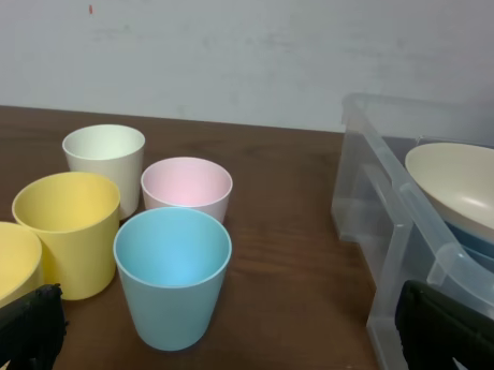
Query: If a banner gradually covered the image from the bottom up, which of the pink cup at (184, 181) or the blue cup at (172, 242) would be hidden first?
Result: the blue cup
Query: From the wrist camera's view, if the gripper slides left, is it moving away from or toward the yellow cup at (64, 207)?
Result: toward
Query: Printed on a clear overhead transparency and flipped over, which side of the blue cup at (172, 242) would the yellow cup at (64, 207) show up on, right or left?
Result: right
